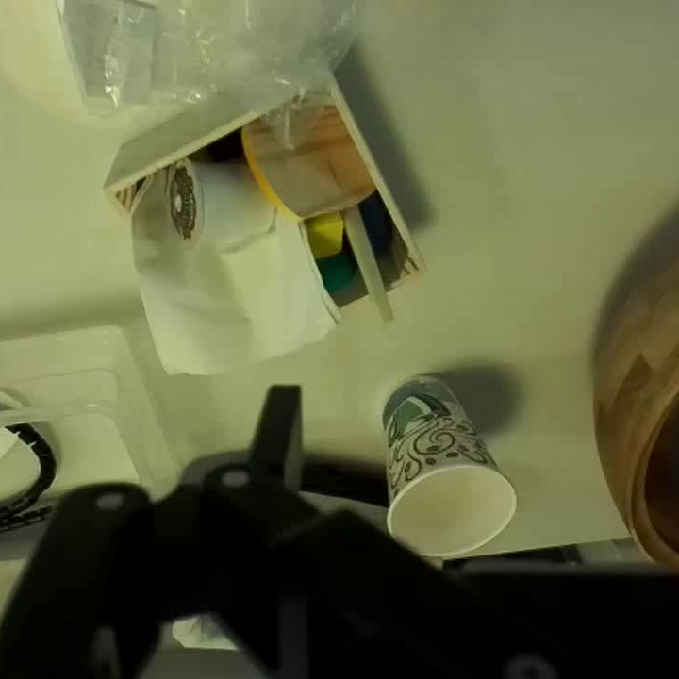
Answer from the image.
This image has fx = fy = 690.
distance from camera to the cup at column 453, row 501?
Approx. 494 mm.
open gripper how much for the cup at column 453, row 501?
Approx. 75 mm.
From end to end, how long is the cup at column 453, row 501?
Approx. 122 mm.
